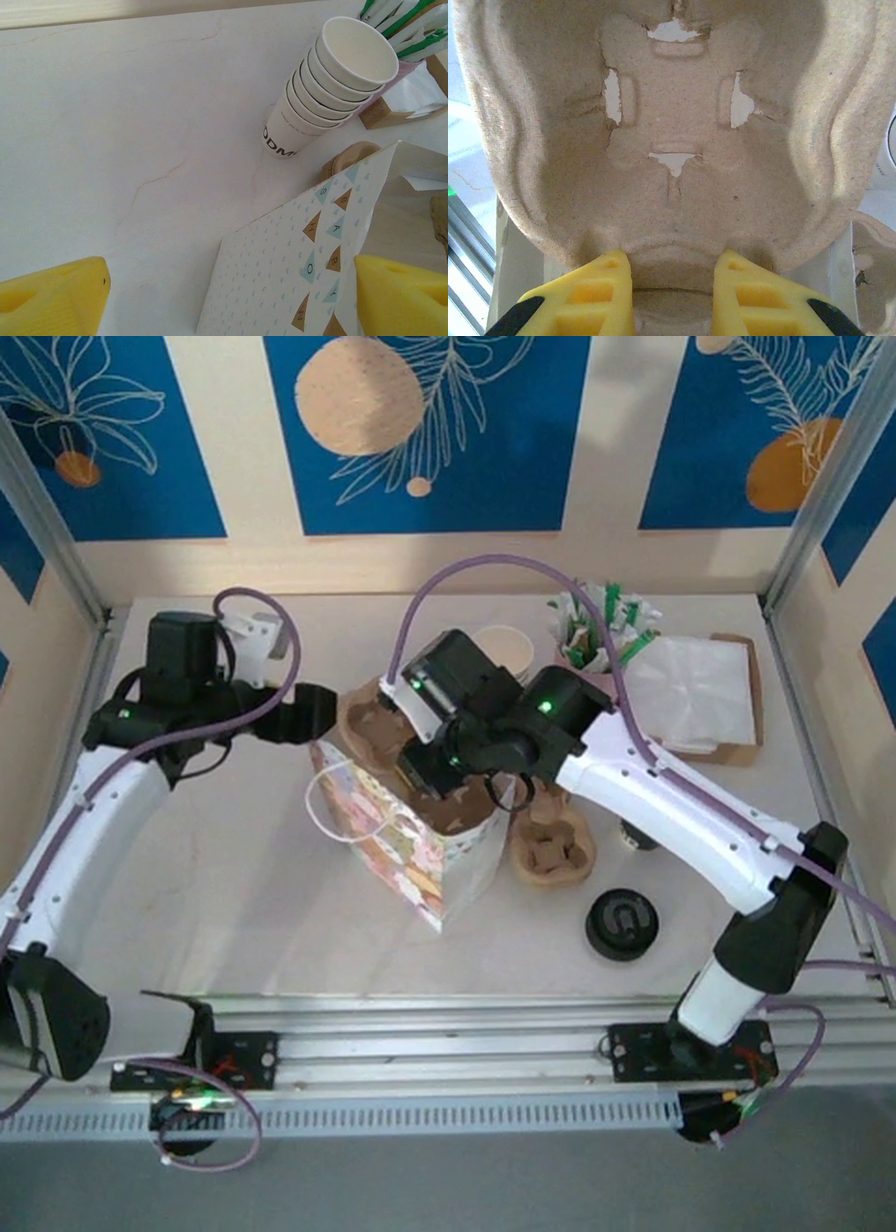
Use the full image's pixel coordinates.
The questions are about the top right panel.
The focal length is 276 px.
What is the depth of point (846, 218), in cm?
7.8
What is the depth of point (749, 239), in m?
0.091
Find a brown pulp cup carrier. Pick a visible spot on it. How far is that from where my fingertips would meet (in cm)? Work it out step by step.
Where the fingertips would meet: at (674, 266), depth ≈ 9.4 cm
Brown pulp cup carrier: at (672, 126), depth ≈ 10.7 cm
Ahead = object depth - fingertip depth = 10.7 - 9.4 = 1.3 cm
Right of the fingertips ≈ -0.1 cm
Down from the fingertips ≈ -4.9 cm
Distance = √(ahead² + right² + down²) = √(1.3² + (-0.1)² + (-4.9)²) = 5.1 cm
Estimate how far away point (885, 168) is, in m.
0.250
